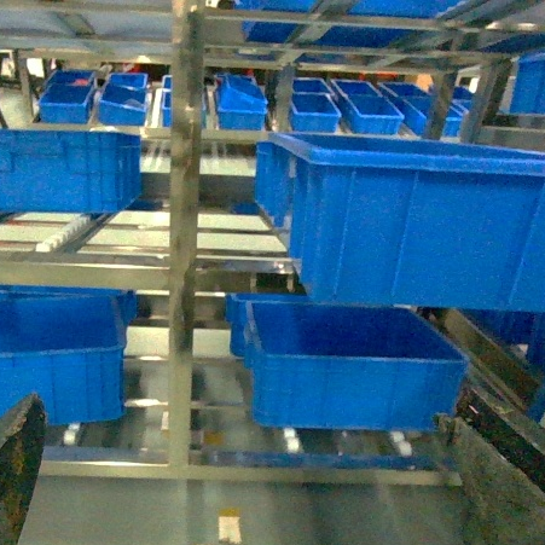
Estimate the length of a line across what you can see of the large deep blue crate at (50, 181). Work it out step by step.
True size ≈ 15.3 cm
Opposite edges: (50, 210), (51, 130)
Size in pixels = √((51 - 50)² + (210 - 130)²) = 80 px
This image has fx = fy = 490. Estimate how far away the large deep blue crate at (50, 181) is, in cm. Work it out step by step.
Distance = focal length × true size / size in pixels = 490 × 15.3 / 80 = 93.7 cm
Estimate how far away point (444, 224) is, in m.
0.54
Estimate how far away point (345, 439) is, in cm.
130.1
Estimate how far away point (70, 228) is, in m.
0.88
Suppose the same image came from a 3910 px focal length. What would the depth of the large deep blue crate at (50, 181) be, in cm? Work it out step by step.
Distance = focal length × true size / size in pixels = 3910 × 15.3 / 80 = 747.8 cm
